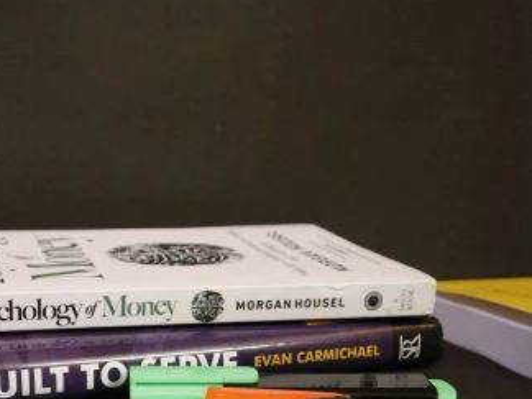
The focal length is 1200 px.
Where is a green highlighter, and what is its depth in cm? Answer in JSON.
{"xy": [196, 381], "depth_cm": 44.2}
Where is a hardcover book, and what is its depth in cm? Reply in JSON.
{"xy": [123, 348], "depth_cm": 47.6}
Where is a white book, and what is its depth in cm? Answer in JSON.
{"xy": [151, 279], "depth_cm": 49.5}
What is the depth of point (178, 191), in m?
0.683
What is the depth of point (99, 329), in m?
0.485
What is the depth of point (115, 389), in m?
0.477
